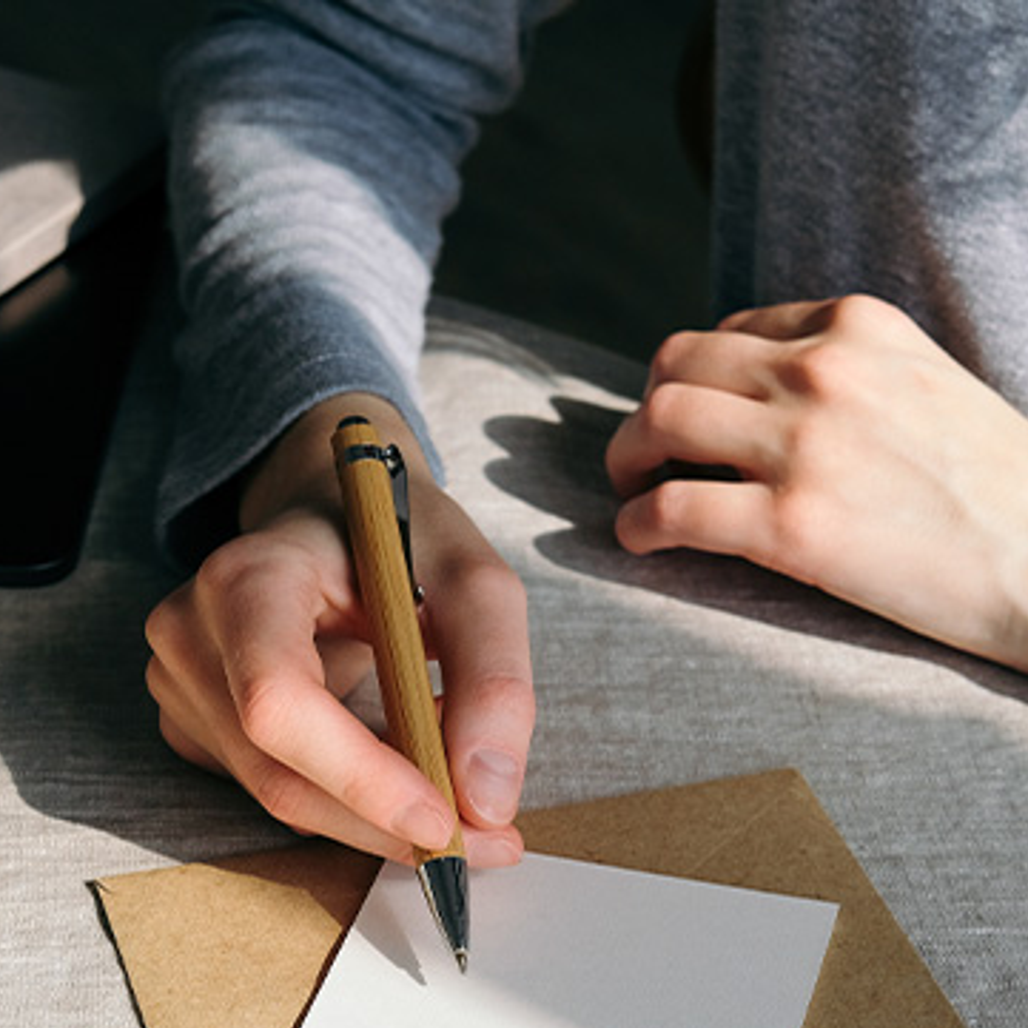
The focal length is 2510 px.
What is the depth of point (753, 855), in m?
0.503
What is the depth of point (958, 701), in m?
0.547
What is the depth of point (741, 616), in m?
0.571
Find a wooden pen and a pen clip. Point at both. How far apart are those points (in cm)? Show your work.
Wooden pen: pixel (400, 656), depth ≈ 49.4 cm
Pen clip: pixel (402, 511), depth ≈ 52.9 cm
Difference across the image ≈ 3.1 cm
Depth difference = 52.9 - 49.4 = 3.5 cm
Total distance = √(difference across the image² + depth difference²) = √(3.1² + 3.5²) = 4.7 cm
